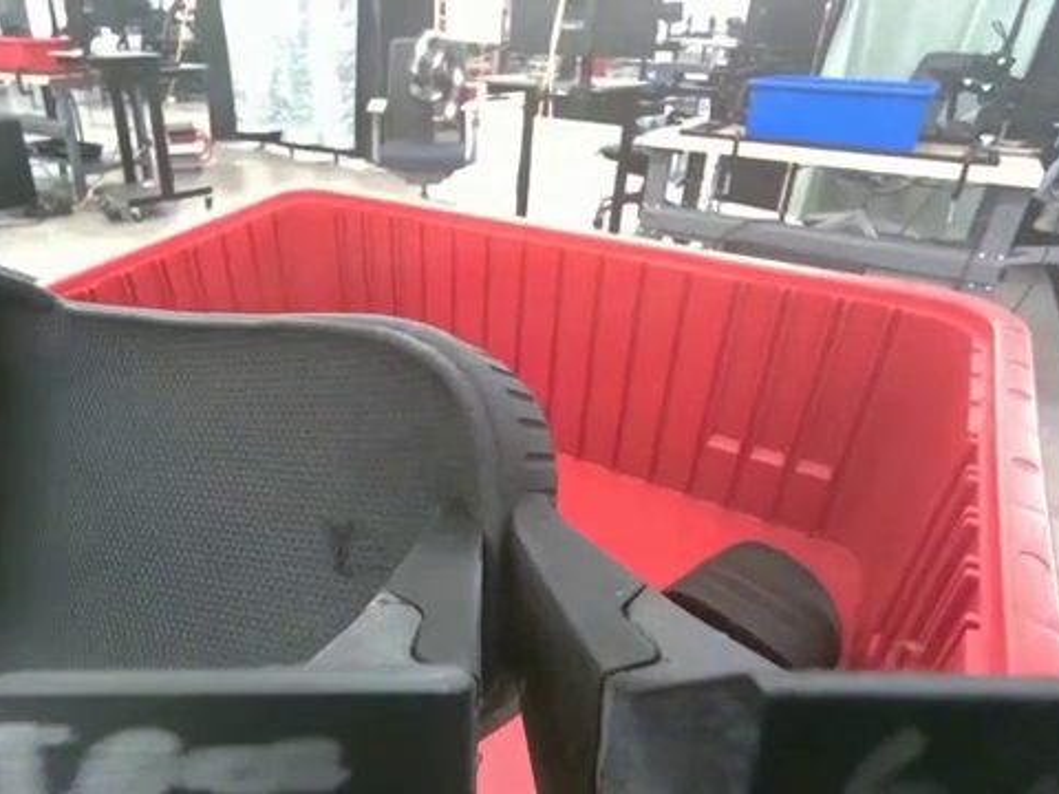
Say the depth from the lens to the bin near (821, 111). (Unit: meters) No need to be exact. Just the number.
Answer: 2.44
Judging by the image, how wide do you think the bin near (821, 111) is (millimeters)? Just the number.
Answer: 211
